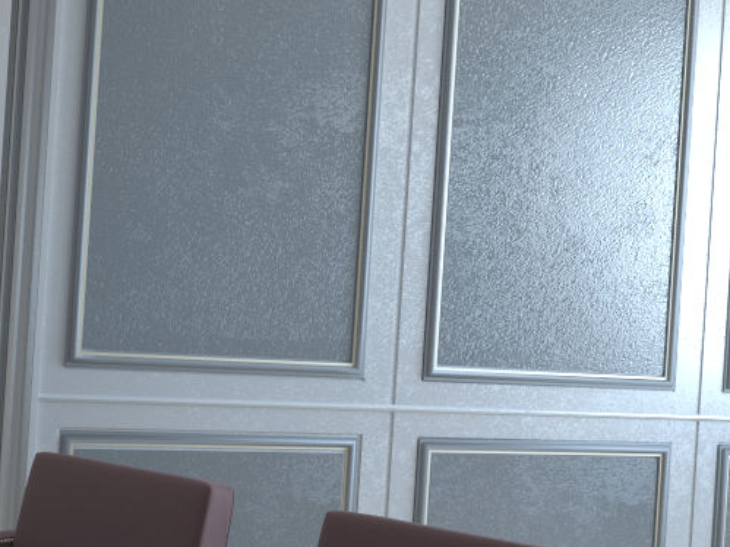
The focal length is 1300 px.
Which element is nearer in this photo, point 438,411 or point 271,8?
point 271,8

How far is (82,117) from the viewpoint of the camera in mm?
3174

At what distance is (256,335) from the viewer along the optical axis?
3386 millimetres

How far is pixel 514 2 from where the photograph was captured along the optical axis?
146 inches

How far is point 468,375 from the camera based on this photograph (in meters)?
3.65

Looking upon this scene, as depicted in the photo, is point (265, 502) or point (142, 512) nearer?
point (142, 512)

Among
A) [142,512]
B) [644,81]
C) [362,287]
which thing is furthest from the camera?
[644,81]

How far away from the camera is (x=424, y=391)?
11.8 ft

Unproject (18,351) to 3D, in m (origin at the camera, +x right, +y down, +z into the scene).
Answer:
(-0.85, 0.19, 3.13)

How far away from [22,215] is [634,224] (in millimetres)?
1799

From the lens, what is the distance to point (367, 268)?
138 inches

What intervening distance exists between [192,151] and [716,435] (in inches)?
73.0

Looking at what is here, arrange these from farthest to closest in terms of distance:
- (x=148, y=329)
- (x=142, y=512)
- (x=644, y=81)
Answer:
1. (x=644, y=81)
2. (x=148, y=329)
3. (x=142, y=512)

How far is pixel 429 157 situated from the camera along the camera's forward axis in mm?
3603

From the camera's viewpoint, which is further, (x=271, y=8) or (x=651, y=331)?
(x=651, y=331)

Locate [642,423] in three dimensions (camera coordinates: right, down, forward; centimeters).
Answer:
(82, 44, 392)

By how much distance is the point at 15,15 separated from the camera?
3.34 m

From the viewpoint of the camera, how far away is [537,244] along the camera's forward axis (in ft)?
12.3

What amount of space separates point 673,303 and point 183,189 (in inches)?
61.3

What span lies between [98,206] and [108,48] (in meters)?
0.40

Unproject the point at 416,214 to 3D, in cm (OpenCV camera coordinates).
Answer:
(14, -16, 359)

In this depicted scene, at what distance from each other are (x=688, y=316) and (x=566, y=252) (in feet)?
1.54

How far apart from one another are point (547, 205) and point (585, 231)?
0.15 m
